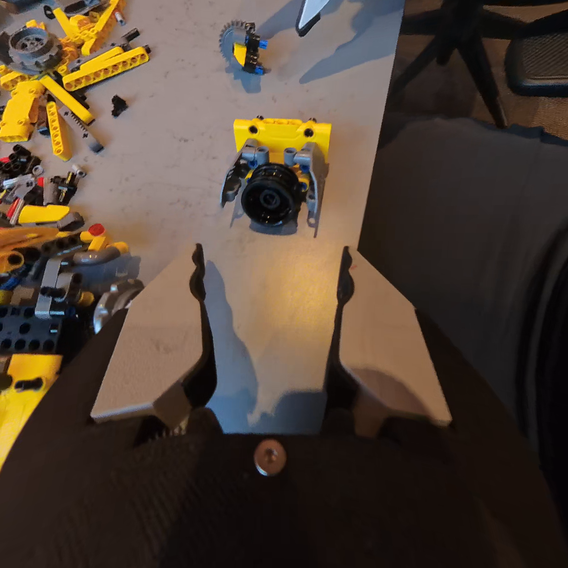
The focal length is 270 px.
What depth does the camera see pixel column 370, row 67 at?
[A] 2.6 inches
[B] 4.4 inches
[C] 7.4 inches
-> C
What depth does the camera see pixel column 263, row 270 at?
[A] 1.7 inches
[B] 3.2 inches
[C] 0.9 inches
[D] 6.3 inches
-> D
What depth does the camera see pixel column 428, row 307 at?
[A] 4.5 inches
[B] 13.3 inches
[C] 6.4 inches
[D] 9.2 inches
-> D
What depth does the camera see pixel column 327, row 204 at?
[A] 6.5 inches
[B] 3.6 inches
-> A
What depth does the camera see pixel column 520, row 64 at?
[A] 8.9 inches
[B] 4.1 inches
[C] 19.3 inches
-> A
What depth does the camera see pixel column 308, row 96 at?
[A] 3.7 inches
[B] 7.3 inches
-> B
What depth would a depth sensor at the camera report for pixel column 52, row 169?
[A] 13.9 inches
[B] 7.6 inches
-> B
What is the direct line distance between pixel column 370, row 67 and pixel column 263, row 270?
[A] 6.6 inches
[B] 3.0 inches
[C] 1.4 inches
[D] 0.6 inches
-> A
